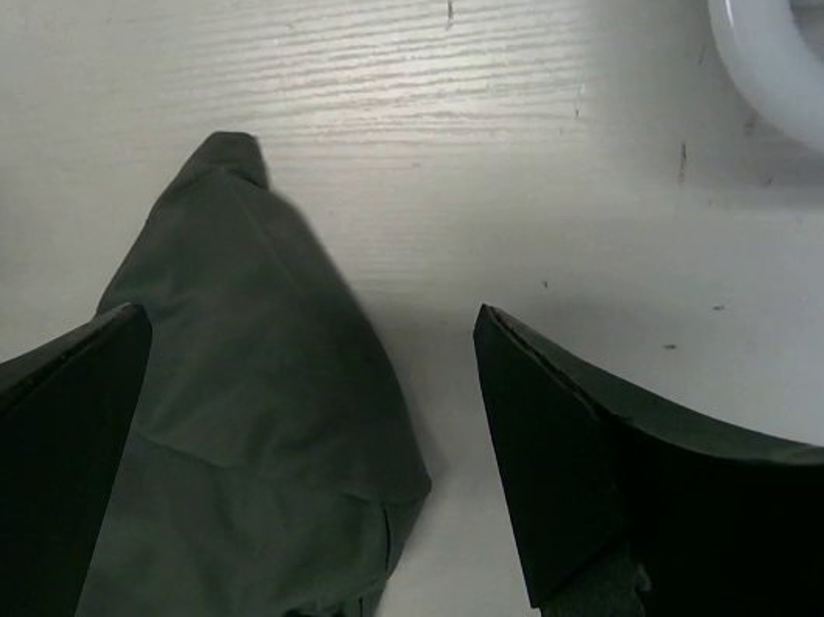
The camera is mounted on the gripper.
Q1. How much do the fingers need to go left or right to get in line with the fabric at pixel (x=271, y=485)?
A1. 2 centimetres to the left

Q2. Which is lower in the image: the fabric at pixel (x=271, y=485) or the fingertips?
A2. the fabric at pixel (x=271, y=485)

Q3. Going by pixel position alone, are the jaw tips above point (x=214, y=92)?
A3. no

